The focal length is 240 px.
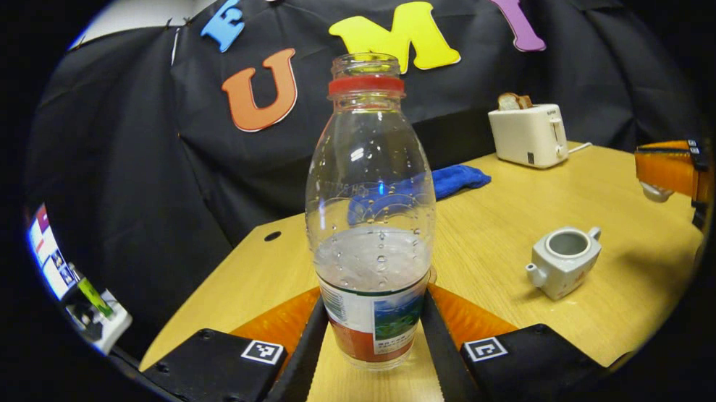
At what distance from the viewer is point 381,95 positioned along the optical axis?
79mm

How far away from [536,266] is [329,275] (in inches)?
7.65

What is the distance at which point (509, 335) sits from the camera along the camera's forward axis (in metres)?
0.059

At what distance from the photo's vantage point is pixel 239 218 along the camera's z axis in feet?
2.548

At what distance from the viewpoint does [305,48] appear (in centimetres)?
56.9

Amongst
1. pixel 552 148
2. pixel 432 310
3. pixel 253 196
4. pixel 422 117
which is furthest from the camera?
pixel 253 196

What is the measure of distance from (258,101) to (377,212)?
0.753 meters

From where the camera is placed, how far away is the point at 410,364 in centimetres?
14.5

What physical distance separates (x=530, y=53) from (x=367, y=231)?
33.46 inches

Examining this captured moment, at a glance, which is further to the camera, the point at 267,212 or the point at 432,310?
the point at 267,212

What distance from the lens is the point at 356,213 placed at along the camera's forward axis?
0.080 meters

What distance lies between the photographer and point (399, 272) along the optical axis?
0.085m

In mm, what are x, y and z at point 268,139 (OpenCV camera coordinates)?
(-285, -216, 672)

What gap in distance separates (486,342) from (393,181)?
0.251 feet

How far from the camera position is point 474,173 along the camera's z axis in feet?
1.552

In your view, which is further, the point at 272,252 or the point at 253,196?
the point at 253,196

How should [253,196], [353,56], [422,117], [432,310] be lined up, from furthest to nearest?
[253,196] → [422,117] → [432,310] → [353,56]

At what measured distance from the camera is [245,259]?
47.6cm

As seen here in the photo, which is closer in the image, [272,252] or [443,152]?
[272,252]

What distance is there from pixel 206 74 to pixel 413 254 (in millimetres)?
1000

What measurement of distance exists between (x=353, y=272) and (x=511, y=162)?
616 mm

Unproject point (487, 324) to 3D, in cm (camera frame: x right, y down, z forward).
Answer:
(5.5, 6.2, 7.6)

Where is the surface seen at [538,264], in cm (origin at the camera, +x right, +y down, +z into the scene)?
(16.4, 6.9, 15.9)
